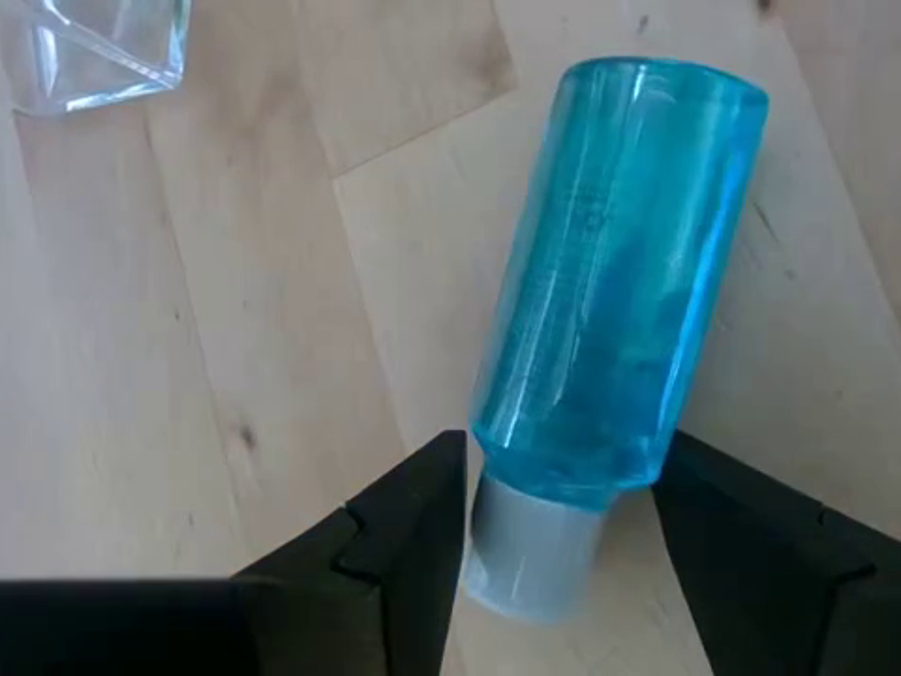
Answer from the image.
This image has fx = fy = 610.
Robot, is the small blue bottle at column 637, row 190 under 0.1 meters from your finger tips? Yes.
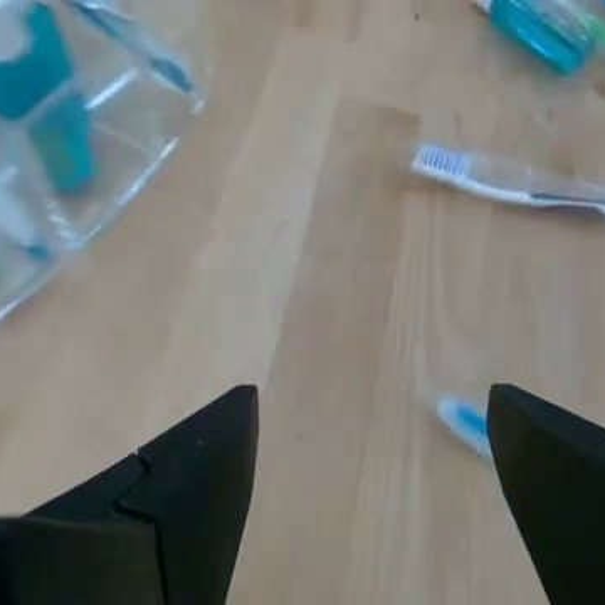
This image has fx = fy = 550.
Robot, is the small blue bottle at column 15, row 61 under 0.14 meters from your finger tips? No.
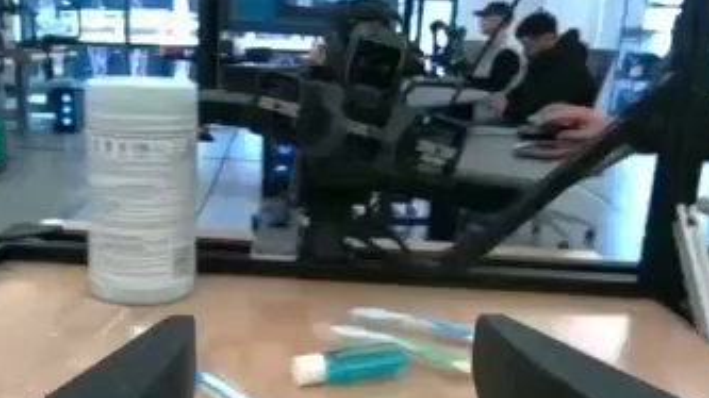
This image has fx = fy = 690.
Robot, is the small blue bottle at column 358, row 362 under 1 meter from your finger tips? Yes.
